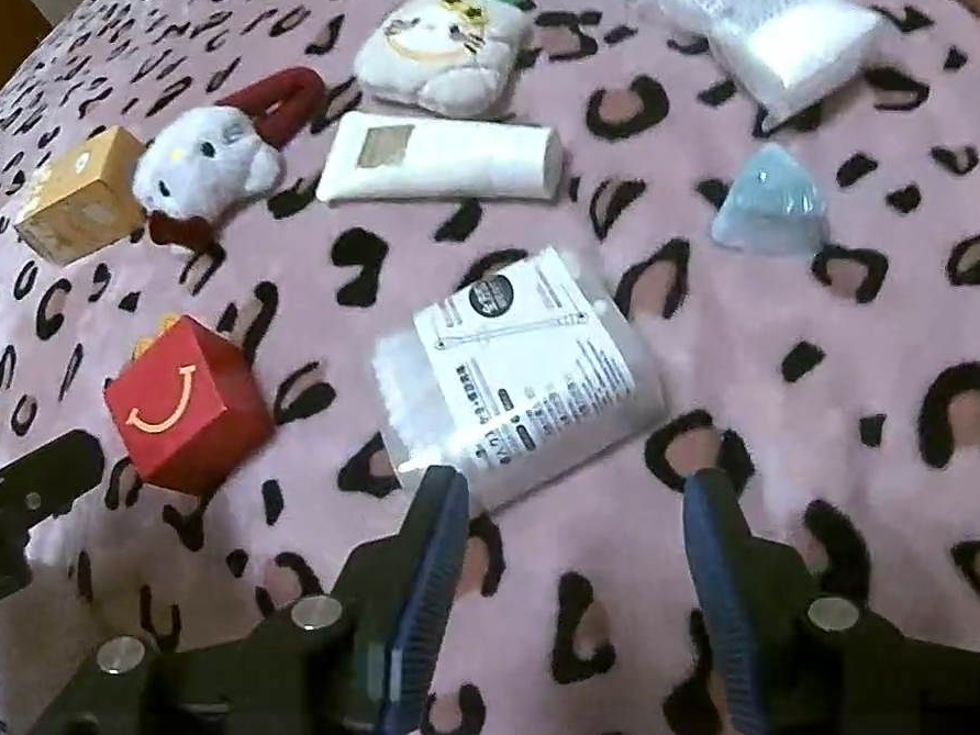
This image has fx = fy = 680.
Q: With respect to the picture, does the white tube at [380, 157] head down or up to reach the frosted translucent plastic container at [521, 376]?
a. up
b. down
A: b. down
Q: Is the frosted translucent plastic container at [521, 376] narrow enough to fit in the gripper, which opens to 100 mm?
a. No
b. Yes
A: b. Yes
